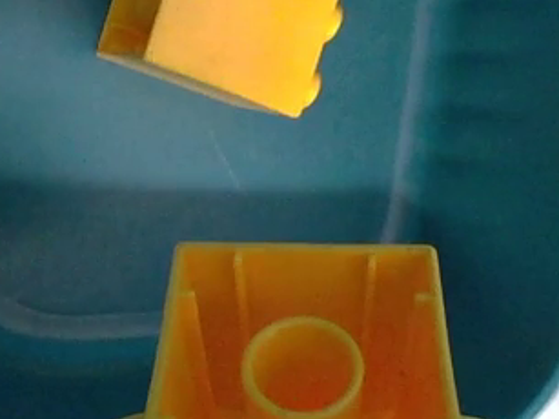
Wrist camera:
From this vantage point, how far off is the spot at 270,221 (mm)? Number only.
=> 196
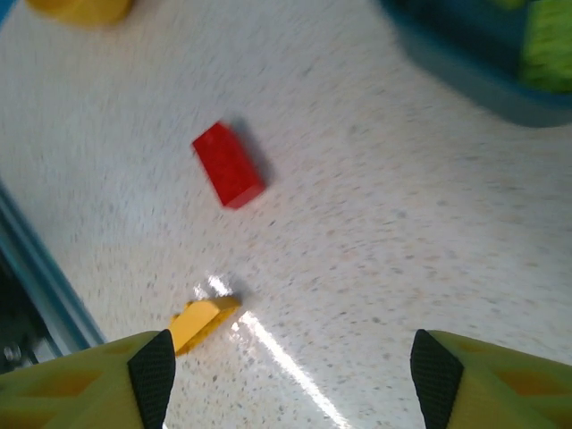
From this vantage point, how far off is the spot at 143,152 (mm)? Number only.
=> 328
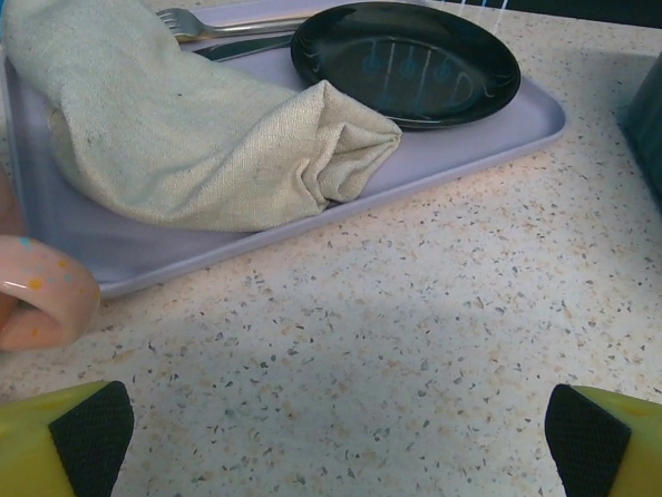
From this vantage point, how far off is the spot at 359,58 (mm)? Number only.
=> 296
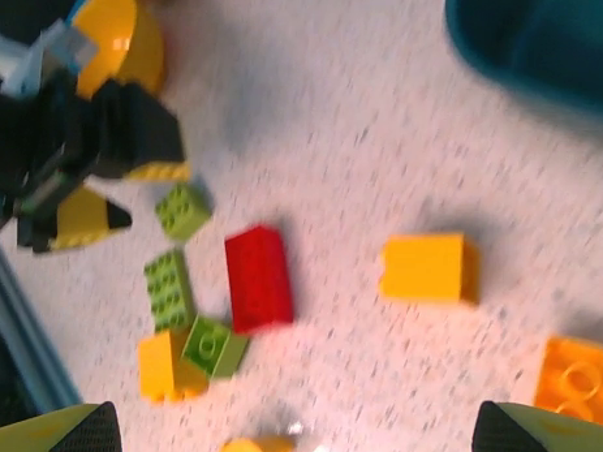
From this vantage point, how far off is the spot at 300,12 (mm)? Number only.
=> 378
